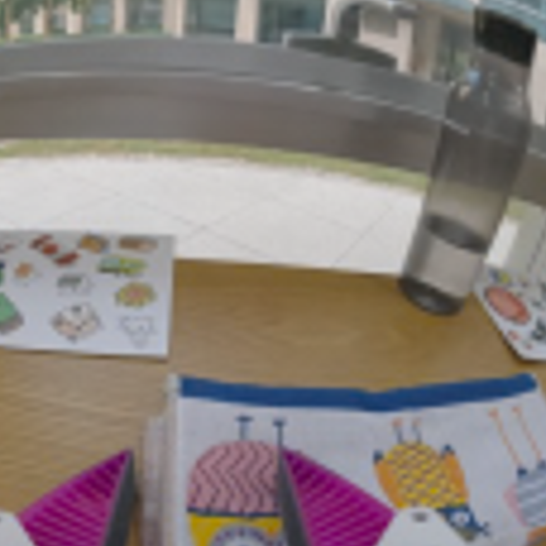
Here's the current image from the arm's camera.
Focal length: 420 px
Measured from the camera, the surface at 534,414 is 23.7 cm away.
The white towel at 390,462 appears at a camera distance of 20.2 cm.
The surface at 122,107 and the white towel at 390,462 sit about 33.9 cm from each other.
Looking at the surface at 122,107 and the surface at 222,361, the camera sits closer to the surface at 222,361.
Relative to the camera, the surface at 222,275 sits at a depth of 33.6 cm.
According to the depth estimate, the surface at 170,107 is 34.1 cm from the camera.
